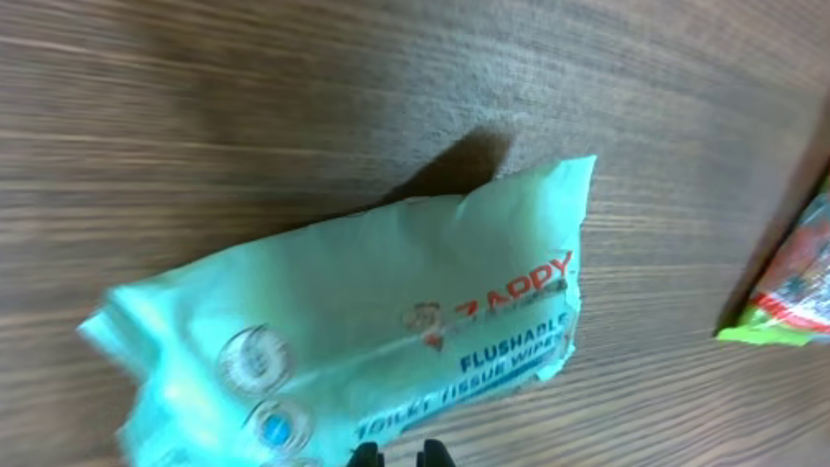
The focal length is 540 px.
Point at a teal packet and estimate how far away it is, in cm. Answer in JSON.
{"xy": [378, 317], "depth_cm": 11.9}
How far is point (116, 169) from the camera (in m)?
0.10
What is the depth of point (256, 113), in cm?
11.1
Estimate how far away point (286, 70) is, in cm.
11.0
